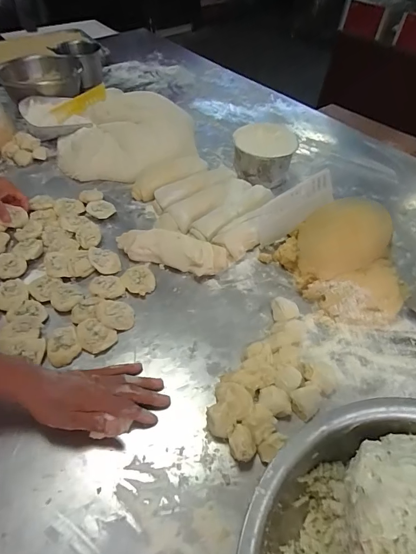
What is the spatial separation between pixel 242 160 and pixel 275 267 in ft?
0.99

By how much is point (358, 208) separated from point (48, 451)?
66.4 cm

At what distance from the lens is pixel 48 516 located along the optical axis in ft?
1.38

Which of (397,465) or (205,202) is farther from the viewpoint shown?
(205,202)

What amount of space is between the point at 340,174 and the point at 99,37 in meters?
1.31

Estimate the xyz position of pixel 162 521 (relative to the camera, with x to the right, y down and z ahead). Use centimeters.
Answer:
(-5.4, 29.2, 42.4)

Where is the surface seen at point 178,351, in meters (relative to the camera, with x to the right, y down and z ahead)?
(-0.049, 0.121, 0.584)

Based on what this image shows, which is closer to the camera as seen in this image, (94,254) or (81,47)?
(94,254)

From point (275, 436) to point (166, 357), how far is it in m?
0.20

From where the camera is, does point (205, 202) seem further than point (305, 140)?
No

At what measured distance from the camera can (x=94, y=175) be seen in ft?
3.03

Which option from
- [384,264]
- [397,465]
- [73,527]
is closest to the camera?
[397,465]

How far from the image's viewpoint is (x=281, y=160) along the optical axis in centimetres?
83.1

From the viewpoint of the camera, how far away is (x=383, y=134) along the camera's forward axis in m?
1.50

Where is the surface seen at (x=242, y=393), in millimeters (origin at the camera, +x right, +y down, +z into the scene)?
(48, 164, 506)

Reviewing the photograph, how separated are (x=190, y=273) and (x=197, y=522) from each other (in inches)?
15.65

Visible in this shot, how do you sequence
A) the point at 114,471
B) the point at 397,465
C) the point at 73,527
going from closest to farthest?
the point at 397,465
the point at 73,527
the point at 114,471

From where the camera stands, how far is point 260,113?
119.5 centimetres

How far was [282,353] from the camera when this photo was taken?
0.55 meters

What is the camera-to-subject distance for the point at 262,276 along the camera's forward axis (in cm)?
69.7

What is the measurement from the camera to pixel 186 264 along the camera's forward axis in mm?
675

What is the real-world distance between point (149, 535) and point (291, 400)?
25.0 cm

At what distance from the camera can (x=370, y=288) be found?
0.62m
